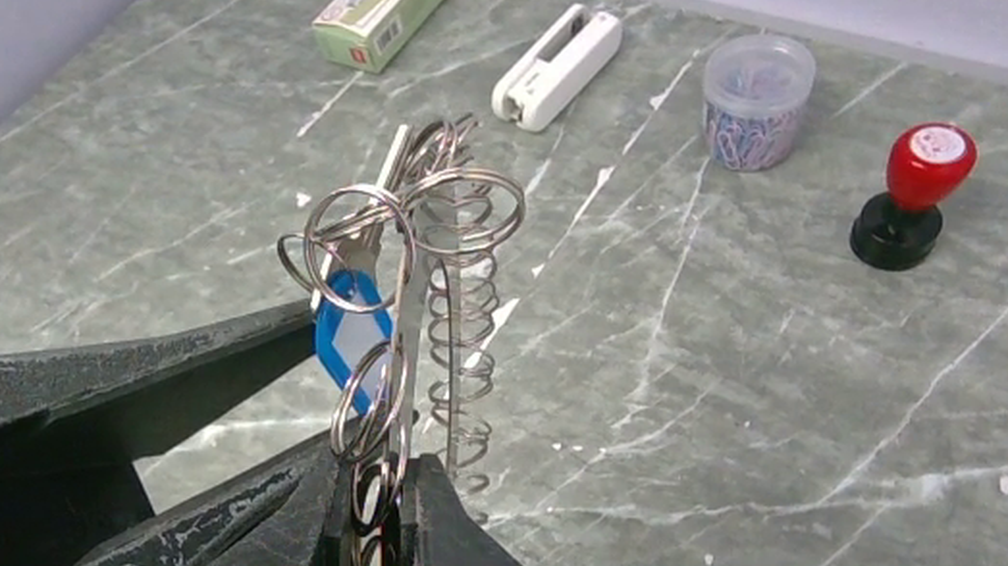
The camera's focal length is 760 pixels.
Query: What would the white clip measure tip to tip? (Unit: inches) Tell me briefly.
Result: 4.0 in end to end.
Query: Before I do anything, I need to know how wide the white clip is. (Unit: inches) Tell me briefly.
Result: Roughly 1.7 in.
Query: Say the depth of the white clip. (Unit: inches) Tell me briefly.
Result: Depth: 19.9 in.
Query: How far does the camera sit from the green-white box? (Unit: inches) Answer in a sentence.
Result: The green-white box sits about 22.3 in away.
